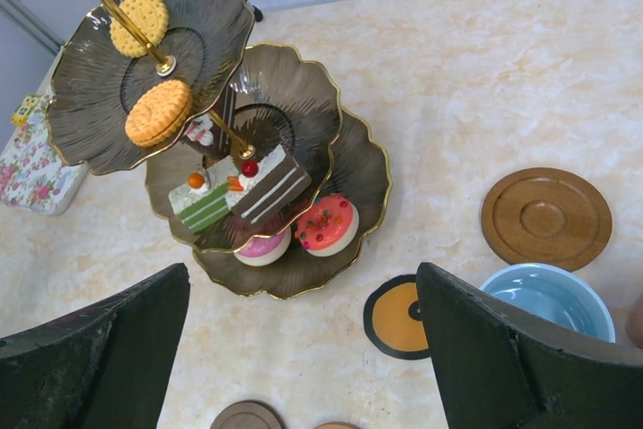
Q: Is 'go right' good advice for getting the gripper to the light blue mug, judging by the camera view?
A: Yes
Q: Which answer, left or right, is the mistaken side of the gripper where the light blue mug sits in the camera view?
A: Left
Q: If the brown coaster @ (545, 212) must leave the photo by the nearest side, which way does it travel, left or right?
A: Right
